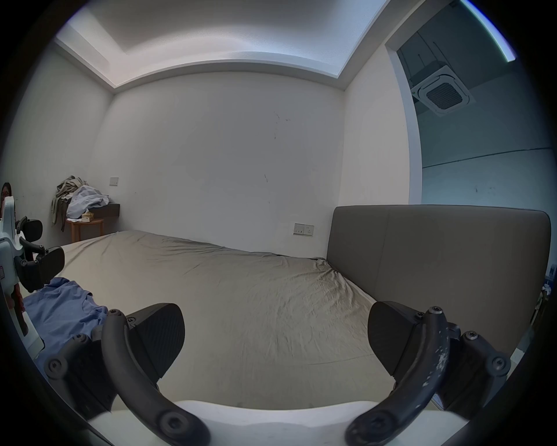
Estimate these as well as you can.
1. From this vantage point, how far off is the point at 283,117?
Depth: 1.34 m.
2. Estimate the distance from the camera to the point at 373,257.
0.76 m, roughly.
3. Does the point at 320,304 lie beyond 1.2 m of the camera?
Nope
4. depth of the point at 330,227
Approximately 1.44 m.
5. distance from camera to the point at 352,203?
Around 1.19 m.
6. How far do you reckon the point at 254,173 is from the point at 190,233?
Roughly 0.78 m in a straight line.
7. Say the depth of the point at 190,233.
I'd estimate 1.35 m.
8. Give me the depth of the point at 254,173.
Around 1.36 m.
